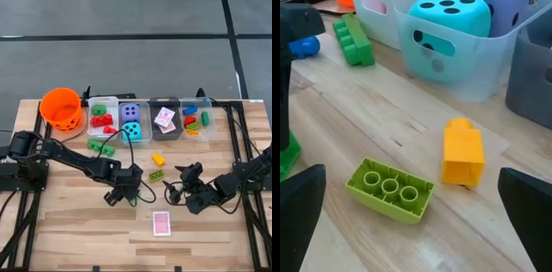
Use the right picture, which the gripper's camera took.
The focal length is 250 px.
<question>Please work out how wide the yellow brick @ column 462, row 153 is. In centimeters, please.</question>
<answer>The width of the yellow brick @ column 462, row 153 is 3.2 centimeters.</answer>
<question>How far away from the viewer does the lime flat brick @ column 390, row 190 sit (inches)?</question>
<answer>The lime flat brick @ column 390, row 190 appears at a camera distance of 8.0 inches.</answer>
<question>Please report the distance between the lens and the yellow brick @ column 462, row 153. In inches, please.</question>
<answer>The distance from the camera to the yellow brick @ column 462, row 153 is 8.0 inches.</answer>
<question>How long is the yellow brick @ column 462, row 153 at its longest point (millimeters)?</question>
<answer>In the real world, the longest dimension of the yellow brick @ column 462, row 153 is about 62 millimeters.</answer>
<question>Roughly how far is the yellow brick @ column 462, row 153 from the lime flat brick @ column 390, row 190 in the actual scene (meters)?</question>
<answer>In the real scene, the yellow brick @ column 462, row 153 and the lime flat brick @ column 390, row 190 are separated by 0.064 meters, point to point.</answer>
